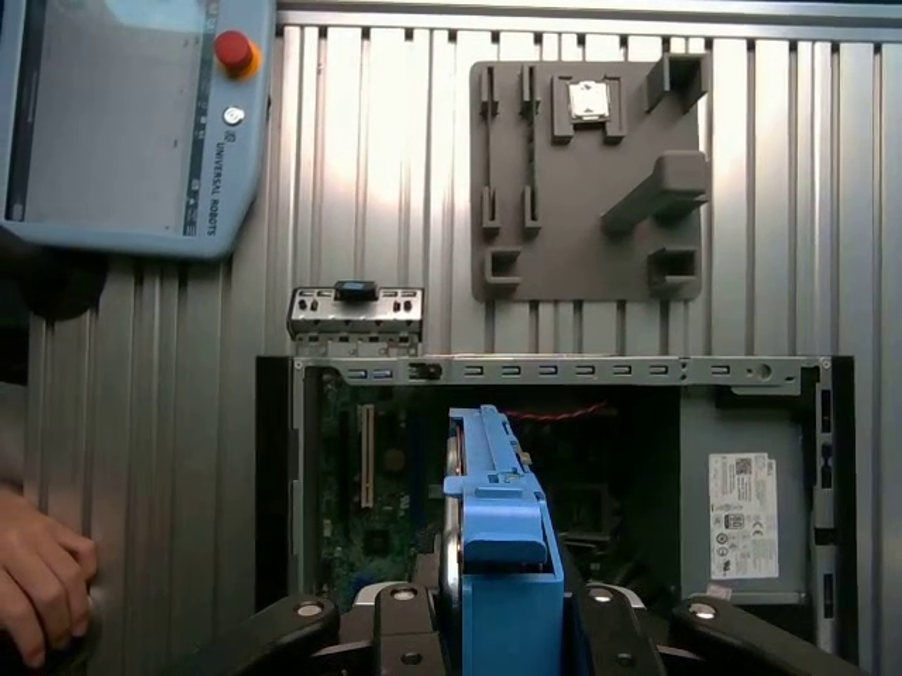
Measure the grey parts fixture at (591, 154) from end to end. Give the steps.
Physical span ~ 21.6 cm
Opposite edges: (591, 62), (591, 300)
Apparent span = 300 - 62 = 238 px
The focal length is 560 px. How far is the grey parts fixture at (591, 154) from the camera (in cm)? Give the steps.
Distance = focal length * physical span / apparent span = 560 * 21.6 / 238 = 50.8 cm
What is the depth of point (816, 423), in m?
0.336
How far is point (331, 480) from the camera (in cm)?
48.0
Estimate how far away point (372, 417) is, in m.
0.477
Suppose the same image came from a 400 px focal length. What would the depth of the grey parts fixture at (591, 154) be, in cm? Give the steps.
Distance = focal length * physical span / apparent span = 400 * 21.6 / 238 = 36.3 cm
